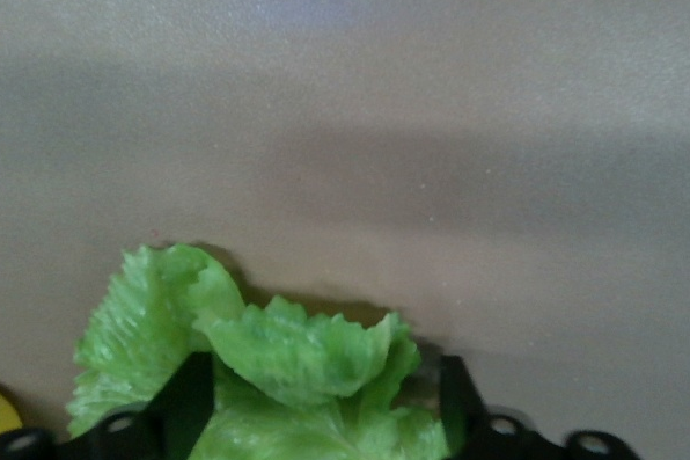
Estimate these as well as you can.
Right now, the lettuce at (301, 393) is 33 mm from the gripper tips.
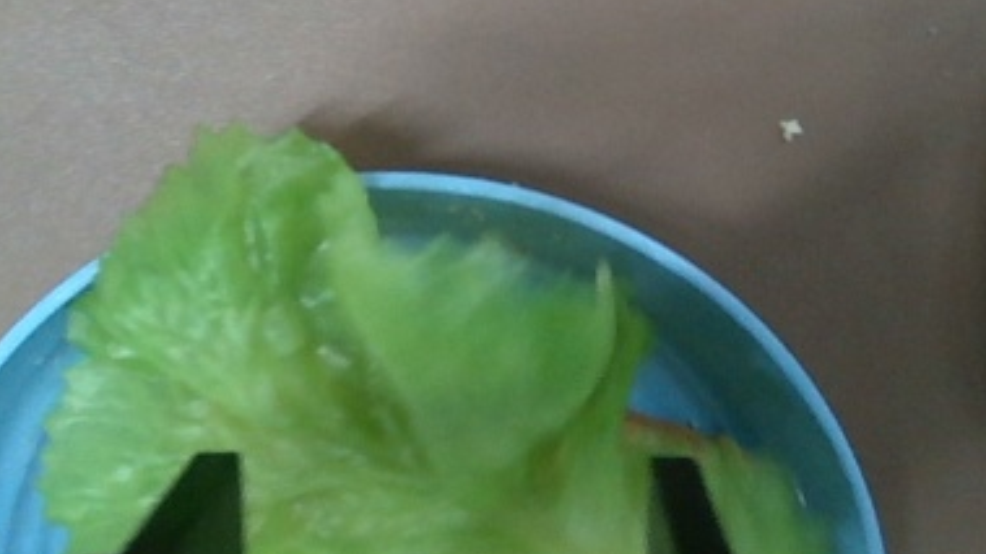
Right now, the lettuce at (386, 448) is 16 mm from the gripper tips.
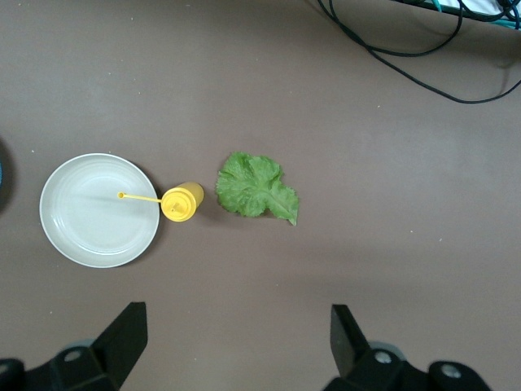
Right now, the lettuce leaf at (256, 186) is 408 mm from the gripper tips.
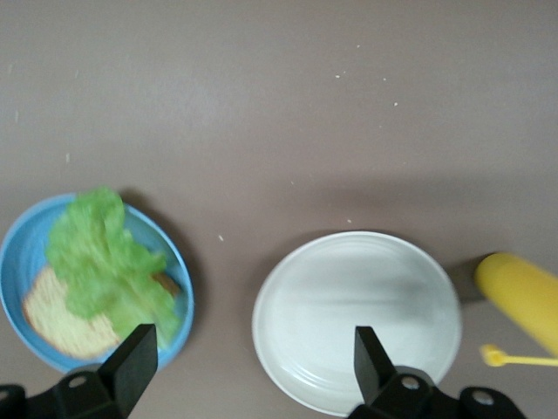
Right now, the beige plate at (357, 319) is 203 mm from the gripper tips.
